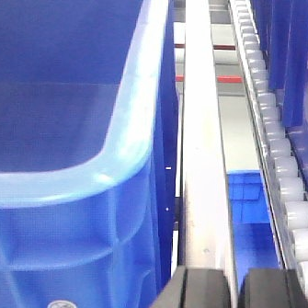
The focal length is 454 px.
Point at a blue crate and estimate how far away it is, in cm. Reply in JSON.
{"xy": [48, 184], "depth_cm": 13.0}
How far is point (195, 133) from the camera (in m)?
0.417
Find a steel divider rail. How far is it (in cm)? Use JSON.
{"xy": [205, 175], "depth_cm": 37.2}
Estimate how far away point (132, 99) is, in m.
0.169
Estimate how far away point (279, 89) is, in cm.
54.4
